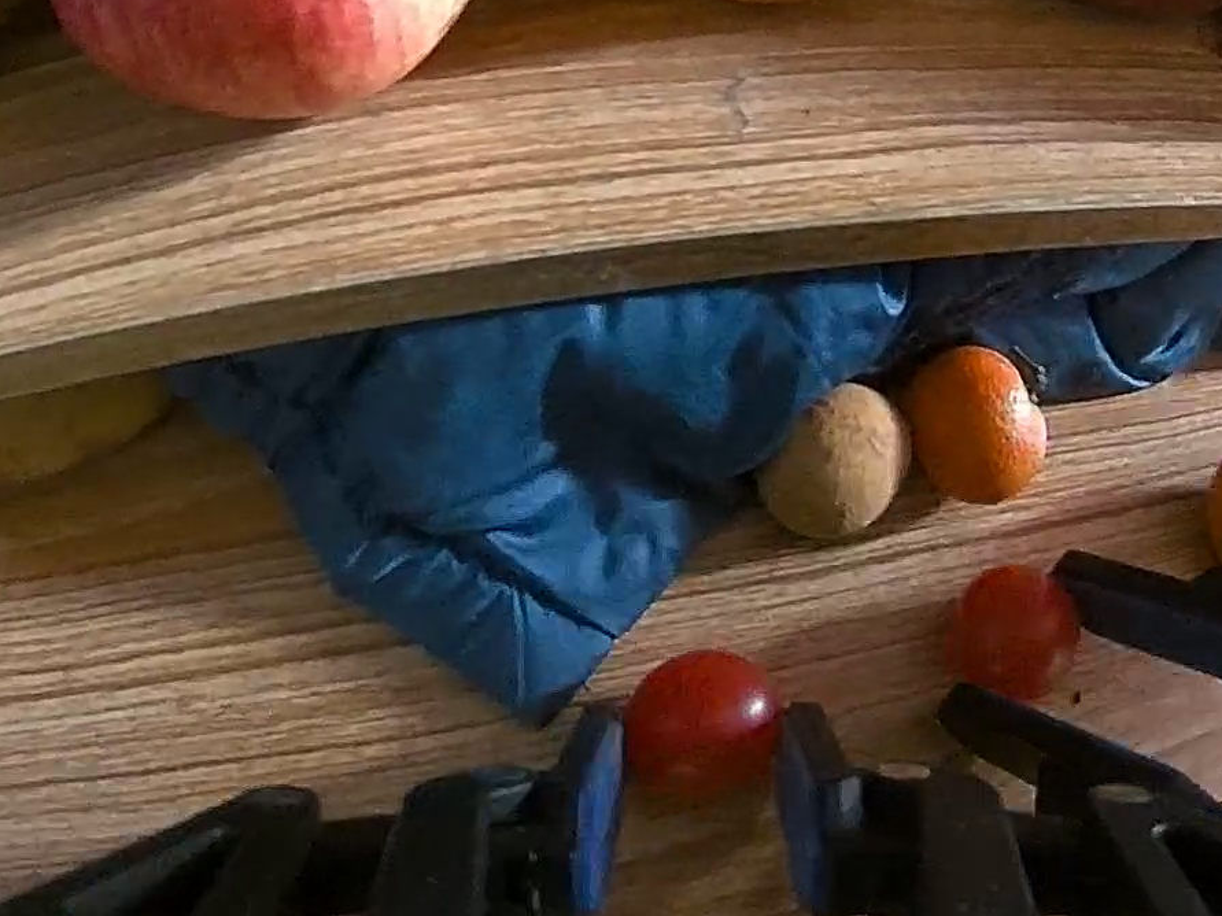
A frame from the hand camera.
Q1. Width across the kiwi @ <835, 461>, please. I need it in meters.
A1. It measures about 0.022 meters.

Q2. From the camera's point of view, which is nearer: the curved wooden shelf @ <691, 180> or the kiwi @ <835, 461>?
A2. The curved wooden shelf is nearer.

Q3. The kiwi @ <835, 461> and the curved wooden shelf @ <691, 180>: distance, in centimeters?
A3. The distance is about 5.8 centimeters.

